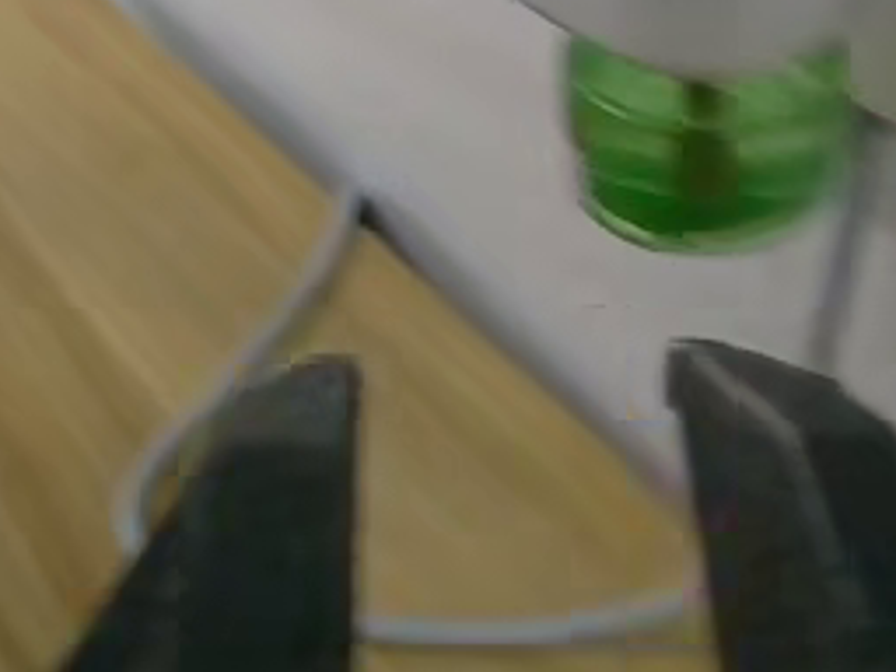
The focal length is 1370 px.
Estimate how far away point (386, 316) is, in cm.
46.4
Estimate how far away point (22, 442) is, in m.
0.427
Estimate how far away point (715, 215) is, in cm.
21.2
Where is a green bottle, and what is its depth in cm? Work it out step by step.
Location: (694, 166)
Endpoints: (575, 143), (848, 154)
Size in pixels = √((848 - 575)² + (154 - 143)²) = 273 px
Physical size ≈ 4.3 cm
Depth = focal length · physical size / size in pixels = 1370 · 4.3 / 273 = 21.6 cm
